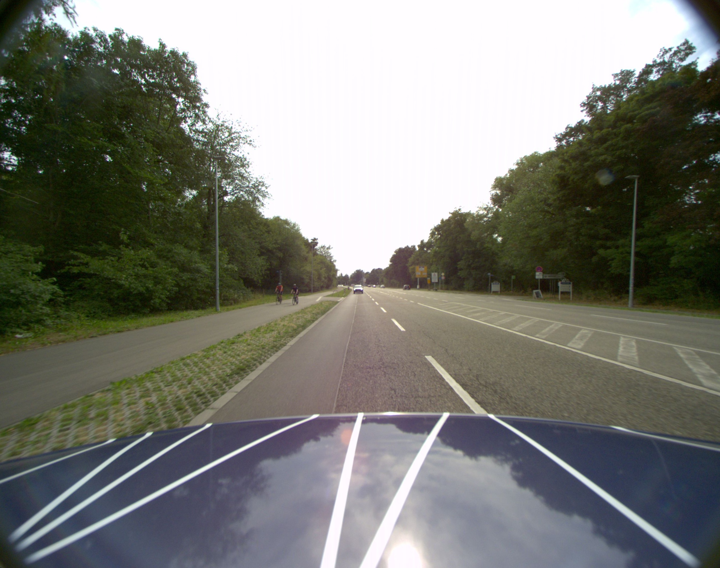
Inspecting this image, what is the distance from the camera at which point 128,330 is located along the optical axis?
887 cm

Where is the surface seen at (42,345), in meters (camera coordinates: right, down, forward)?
(-8.30, 1.54, 6.58)

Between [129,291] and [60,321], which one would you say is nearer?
[60,321]

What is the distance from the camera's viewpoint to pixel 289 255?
41004 mm

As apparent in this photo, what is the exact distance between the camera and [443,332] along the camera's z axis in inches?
337

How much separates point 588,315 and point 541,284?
32205 mm

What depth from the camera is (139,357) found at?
591 centimetres

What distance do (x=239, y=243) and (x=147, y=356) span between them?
1727 centimetres

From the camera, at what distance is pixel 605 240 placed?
19.6 meters

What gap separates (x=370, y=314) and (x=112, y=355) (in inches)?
422

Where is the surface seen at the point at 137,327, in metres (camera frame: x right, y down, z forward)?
(-8.23, 1.50, 9.31)

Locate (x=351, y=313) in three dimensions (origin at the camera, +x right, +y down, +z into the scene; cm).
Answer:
(-61, 156, 1503)

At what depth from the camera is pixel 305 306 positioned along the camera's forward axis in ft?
66.0

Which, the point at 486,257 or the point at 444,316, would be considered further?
the point at 486,257

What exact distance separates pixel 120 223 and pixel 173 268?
3636 millimetres

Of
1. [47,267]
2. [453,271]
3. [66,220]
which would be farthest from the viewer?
[453,271]

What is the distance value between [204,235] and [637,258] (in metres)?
36.0

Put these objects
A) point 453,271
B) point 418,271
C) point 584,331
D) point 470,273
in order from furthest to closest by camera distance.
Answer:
1. point 418,271
2. point 453,271
3. point 470,273
4. point 584,331

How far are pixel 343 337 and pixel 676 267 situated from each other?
64.5 feet

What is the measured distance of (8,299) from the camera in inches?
251

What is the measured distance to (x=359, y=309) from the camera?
56.2ft

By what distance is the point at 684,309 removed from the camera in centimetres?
1530
